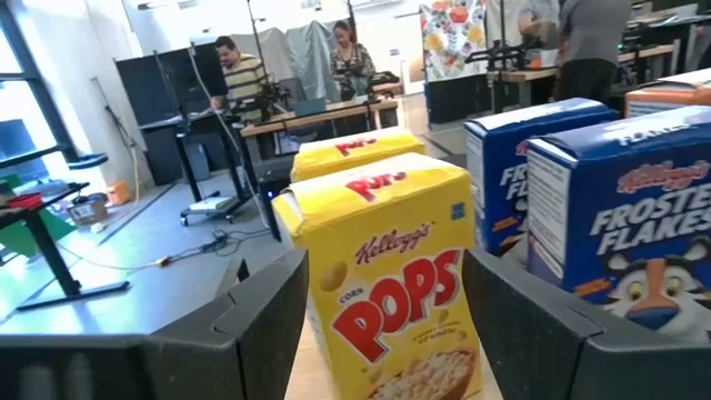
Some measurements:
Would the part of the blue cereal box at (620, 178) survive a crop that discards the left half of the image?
yes
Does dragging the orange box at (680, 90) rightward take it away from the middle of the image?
yes
